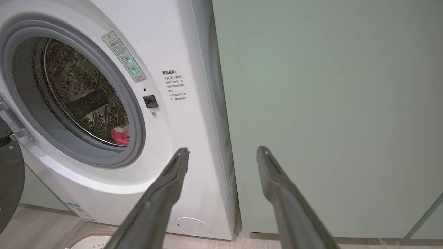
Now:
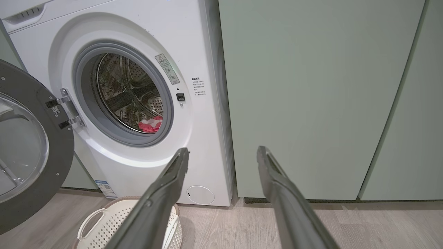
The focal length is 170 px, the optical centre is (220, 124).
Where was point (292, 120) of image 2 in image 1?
[330, 137]
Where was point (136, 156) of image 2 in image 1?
[106, 178]
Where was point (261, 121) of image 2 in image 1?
[279, 139]
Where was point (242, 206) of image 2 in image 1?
[248, 238]
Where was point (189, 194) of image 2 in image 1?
[178, 225]
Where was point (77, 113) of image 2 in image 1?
[21, 125]
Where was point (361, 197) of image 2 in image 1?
[411, 236]
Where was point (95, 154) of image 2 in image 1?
[55, 175]
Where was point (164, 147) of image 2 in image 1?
[140, 169]
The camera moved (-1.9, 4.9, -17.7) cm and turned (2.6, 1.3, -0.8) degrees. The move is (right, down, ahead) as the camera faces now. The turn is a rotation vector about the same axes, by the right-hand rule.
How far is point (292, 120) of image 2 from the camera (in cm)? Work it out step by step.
In image 1: (330, 137)
Lens distortion: small
Without the rotation = (330, 137) rotated by (-2.6, -1.3, 0.8) degrees = (325, 146)
Disparity in x = 325 - 292 = 33 px
Pixels from centre = 325 - 220 = 105 px
Depth = (focal length · move right - pixels from centre · move ahead) / disparity = (170 · (-1.9) - 105 · (-17.7)) / 33 = (-323 - (-1858.5)) / 33 = 1535.5 / 33 = 46.5 cm
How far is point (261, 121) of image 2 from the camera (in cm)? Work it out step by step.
In image 1: (279, 139)
Lens distortion: small
Without the rotation = (279, 139) rotated by (-2.6, -1.3, 0.8) degrees = (275, 147)
Disparity in y = 147 - 121 = 26 px
Pixels from centre = 147 - 124 = 23 px
Depth = (focal length · move down - pixels from centre · move ahead) / disparity = (170 · 4.9 - 23 · (-17.7)) / 26 = (833 - (-407.1)) / 26 = 1240.1 / 26 = 47.7 cm
